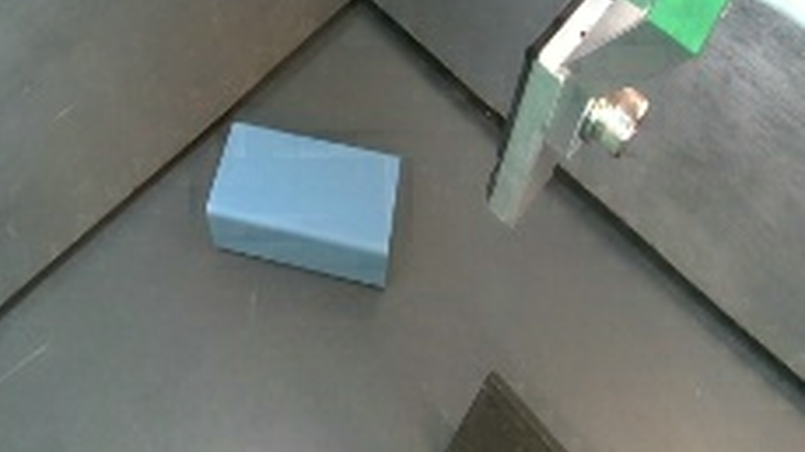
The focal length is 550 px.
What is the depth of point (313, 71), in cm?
38.3
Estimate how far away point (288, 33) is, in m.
0.379
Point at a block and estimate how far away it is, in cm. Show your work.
Pixel: (306, 204)
Edge pixels: (211, 182), (389, 221)
Size in pixels = sqrt((389 - 211)**2 + (221 - 182)**2) = 182 px
Real size ~ 9.9 cm
Distance = focal length * real size / size in pixels = 550 * 9.9 / 182 = 29.9 cm
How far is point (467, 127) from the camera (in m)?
0.362
